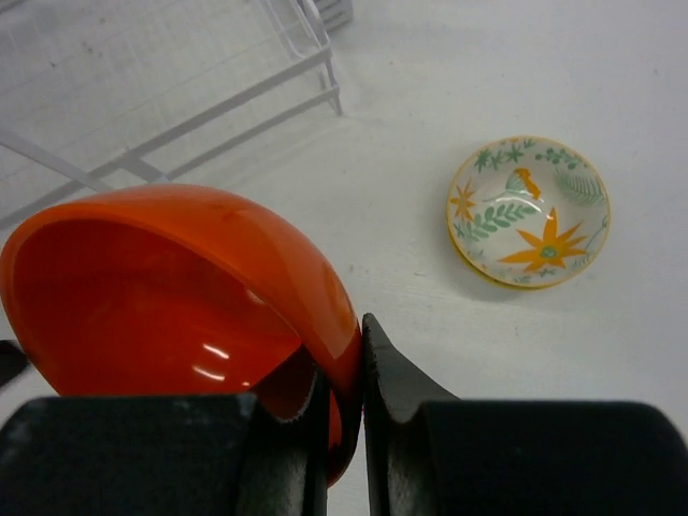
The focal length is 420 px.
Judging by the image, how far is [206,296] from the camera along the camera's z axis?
0.16m

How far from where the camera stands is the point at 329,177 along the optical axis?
405 millimetres

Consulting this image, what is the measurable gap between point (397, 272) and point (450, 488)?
0.35 metres

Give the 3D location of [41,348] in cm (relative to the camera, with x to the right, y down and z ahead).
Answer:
(-9.8, 2.7, 13.2)

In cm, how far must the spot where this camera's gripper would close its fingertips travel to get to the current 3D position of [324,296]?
4.7

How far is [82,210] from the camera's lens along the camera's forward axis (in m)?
0.10

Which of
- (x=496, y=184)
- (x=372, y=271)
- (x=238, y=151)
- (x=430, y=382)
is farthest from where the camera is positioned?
(x=238, y=151)

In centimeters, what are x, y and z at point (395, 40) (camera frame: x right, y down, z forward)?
(4.3, -22.5, 42.1)

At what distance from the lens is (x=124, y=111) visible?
0.44 metres

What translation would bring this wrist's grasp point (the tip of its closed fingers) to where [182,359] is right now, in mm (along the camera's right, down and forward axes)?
(-66, 20, 17)

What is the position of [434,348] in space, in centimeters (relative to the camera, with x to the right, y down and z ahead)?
(7.2, 7.4, 37.1)

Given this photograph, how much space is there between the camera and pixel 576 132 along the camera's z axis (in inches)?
15.28

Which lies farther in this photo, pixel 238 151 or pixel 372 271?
pixel 238 151

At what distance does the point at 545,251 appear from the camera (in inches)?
13.68

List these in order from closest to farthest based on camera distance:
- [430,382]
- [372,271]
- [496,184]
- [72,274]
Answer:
[430,382] → [72,274] → [496,184] → [372,271]

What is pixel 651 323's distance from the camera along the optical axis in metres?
0.36

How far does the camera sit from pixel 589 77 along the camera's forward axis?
395 mm

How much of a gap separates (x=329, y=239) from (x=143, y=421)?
0.36m

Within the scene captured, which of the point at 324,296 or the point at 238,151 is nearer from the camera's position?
the point at 324,296

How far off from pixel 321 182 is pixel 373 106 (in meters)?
0.09

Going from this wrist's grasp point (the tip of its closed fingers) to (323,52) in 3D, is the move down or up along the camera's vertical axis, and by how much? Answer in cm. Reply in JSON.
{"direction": "up", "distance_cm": 17.6}

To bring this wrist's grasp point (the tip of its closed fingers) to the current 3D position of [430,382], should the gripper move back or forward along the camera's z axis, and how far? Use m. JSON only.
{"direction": "back", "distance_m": 0.061}

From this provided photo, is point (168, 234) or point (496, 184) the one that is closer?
point (168, 234)

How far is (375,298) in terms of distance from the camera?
38.2 cm

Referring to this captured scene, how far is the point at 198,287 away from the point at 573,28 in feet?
1.43

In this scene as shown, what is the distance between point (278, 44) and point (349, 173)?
16.1cm

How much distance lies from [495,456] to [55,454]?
0.108 feet
